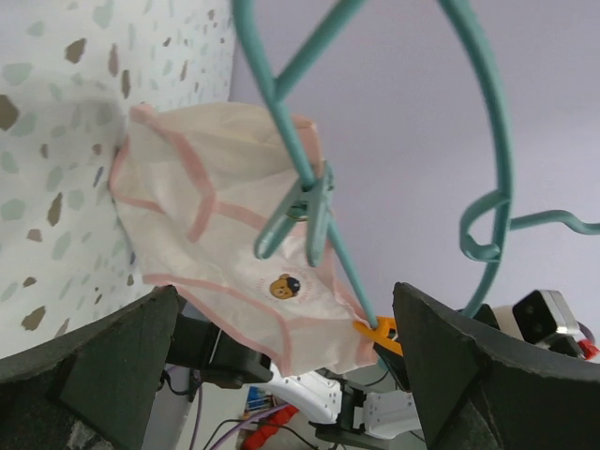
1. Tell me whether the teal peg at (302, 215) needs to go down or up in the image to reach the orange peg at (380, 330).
down
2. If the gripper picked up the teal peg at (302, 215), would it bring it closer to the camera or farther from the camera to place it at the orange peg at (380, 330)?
farther
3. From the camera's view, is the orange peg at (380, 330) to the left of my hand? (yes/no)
no
